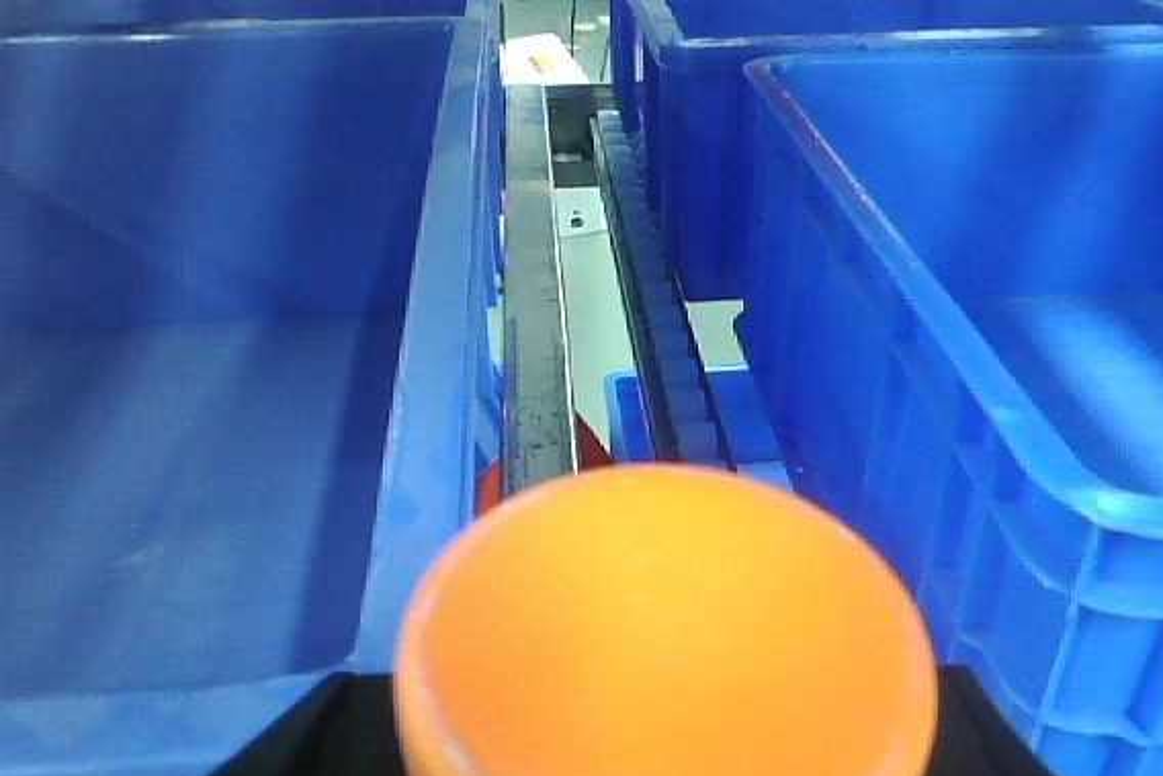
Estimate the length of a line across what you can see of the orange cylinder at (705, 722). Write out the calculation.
Actual size ≈ 4.5 cm
Edge pixels: (398, 722), (936, 722)
Apparent size = 936 - 398 = 538 px
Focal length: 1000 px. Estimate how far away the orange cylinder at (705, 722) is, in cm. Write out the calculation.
Distance = focal length × actual size / apparent size = 1000 × 4.5 / 538 = 8.4 cm
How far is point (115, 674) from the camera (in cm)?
37.9
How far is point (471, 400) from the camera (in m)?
0.255
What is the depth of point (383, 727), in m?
0.099
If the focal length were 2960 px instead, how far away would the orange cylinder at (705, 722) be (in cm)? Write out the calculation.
Distance = focal length × actual size / apparent size = 2960 × 4.5 / 538 = 24.8 cm
